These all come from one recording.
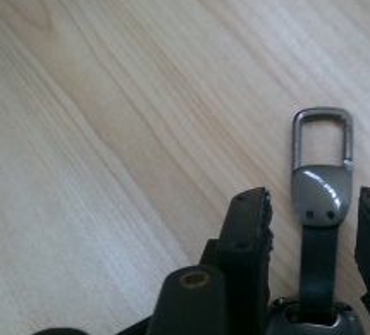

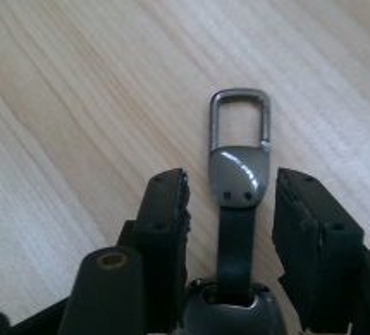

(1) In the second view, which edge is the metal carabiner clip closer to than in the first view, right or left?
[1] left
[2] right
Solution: 1
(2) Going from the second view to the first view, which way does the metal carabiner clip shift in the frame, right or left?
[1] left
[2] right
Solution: 2
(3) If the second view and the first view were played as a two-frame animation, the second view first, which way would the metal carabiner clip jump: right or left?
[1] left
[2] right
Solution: 2
